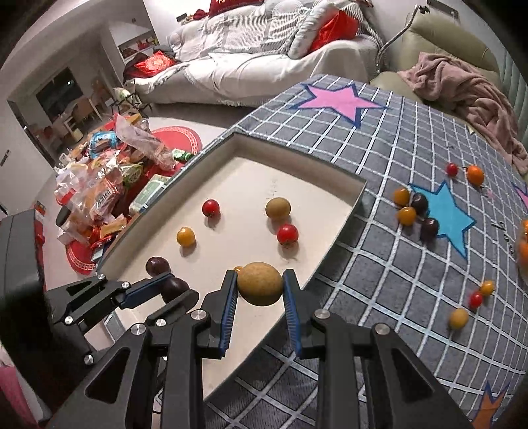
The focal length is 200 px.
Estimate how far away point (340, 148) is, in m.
0.280
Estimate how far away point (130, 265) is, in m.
0.232
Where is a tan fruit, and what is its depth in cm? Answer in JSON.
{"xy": [259, 283], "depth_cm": 10.6}
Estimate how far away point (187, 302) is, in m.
0.151
